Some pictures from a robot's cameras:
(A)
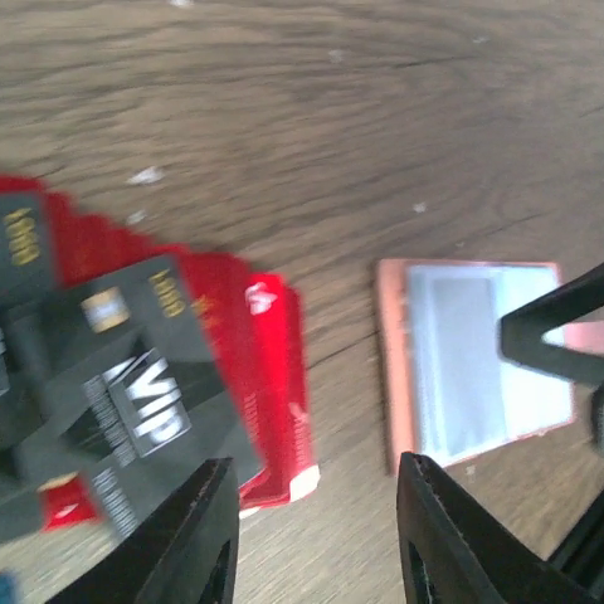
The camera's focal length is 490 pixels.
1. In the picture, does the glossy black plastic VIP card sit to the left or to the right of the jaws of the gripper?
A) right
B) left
B
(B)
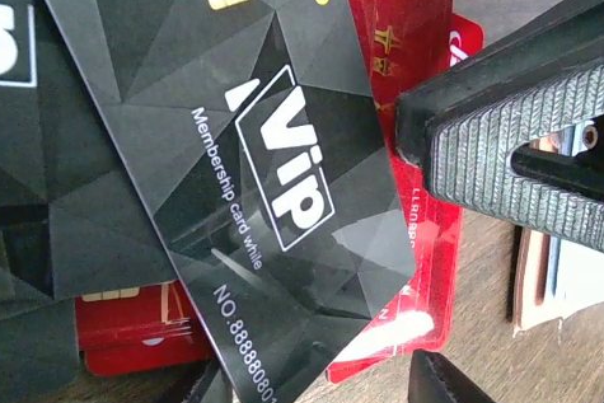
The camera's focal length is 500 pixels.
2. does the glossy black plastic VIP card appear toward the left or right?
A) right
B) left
B
